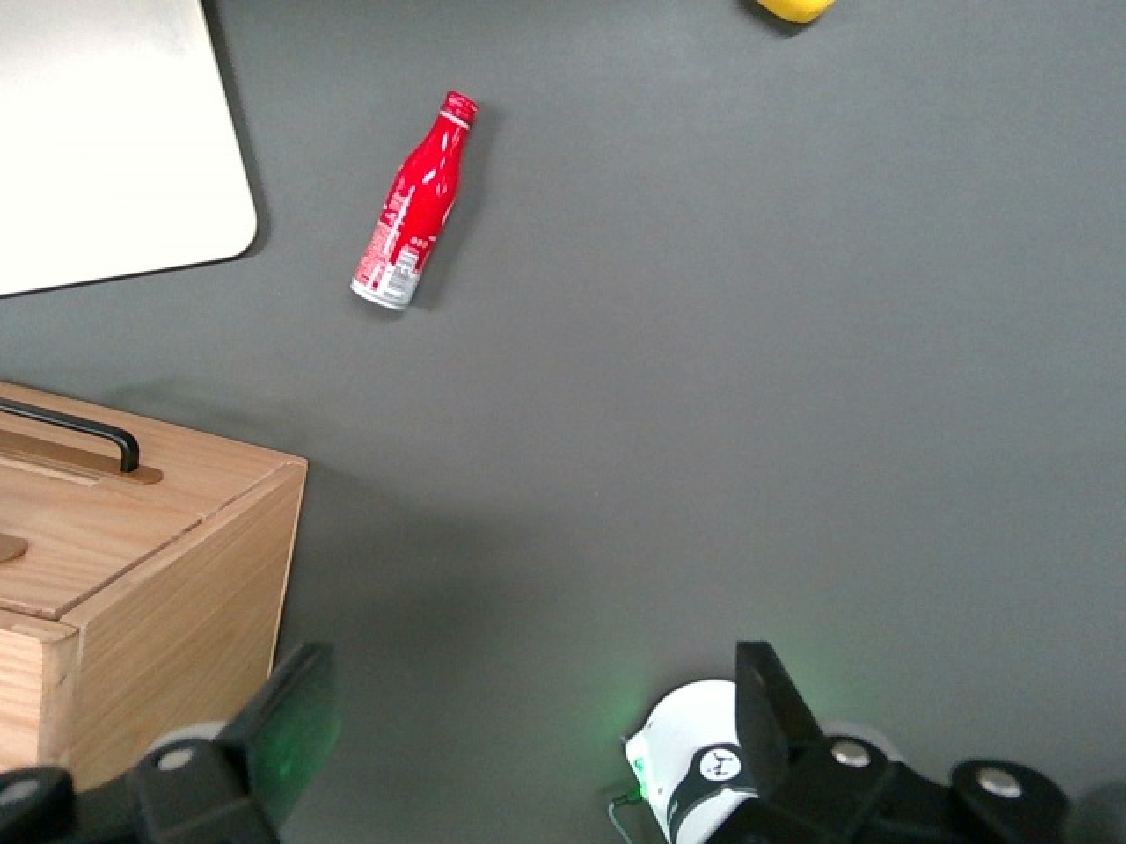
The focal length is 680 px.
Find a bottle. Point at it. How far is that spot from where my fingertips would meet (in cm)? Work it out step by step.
Where the fingertips would meet: at (528, 655), depth ≈ 15.5 cm
Bottle: at (424, 189), depth ≈ 56.9 cm
Forward = object depth - fingertip depth = 56.9 - 15.5 = 41.4 cm
Right of the fingertips ≈ -11.3 cm
Down from the fingertips ≈ -25.1 cm
Total distance = √(forward² + right² + down²) = √(41.4² + (-11.3)² + (-25.1)²) = 49.7 cm
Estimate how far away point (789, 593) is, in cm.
70.1
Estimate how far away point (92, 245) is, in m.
0.617
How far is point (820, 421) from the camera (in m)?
0.658
